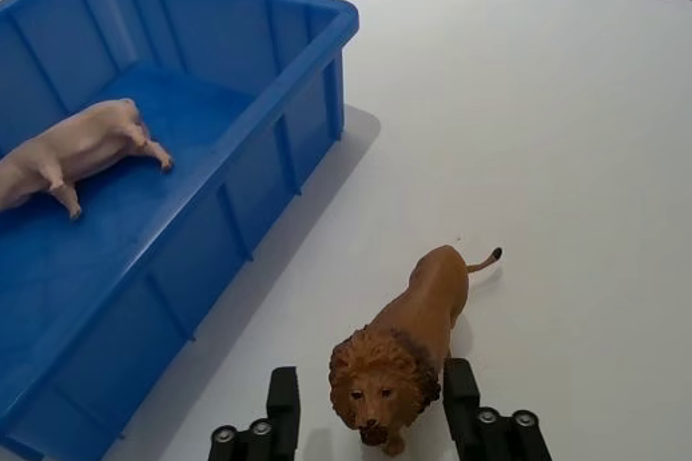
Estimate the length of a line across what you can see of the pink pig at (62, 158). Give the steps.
Physical span ≈ 4.2 cm
Edge pixels: (50, 127), (81, 205)
Apparent span = √((81 - 50)² + (205 - 127)²) = 84 px
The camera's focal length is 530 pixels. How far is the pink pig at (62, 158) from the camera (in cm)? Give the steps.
Depth = focal length · physical span / apparent span = 530 · 4.2 / 84 = 26.5 cm
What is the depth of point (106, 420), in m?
0.193
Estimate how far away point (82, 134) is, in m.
0.267
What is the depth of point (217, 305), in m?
0.239
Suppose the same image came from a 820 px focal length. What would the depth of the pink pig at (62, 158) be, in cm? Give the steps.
Depth = focal length · physical span / apparent span = 820 · 4.2 / 84 = 41.0 cm
